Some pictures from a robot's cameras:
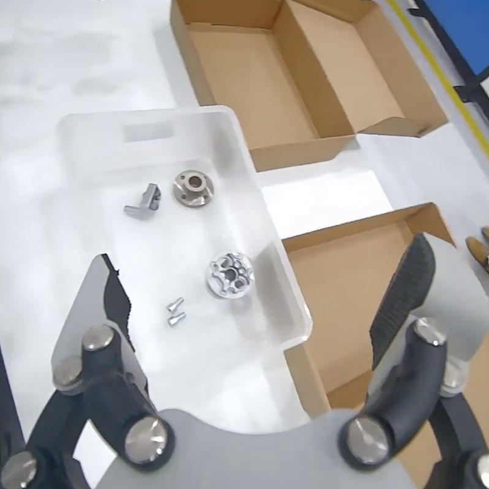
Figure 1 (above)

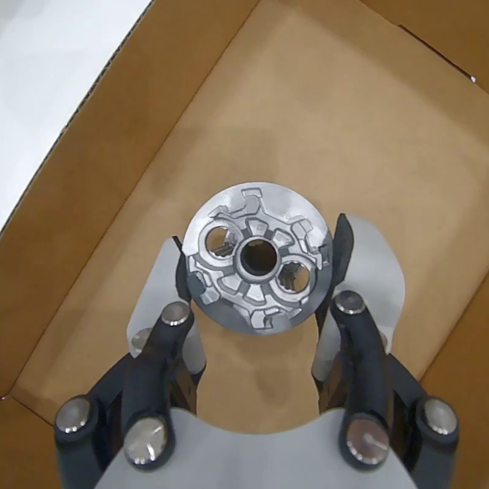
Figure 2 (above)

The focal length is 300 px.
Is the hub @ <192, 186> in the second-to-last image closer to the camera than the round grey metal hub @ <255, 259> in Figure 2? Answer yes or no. no
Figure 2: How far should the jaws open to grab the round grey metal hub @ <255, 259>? approx. 5.2 cm
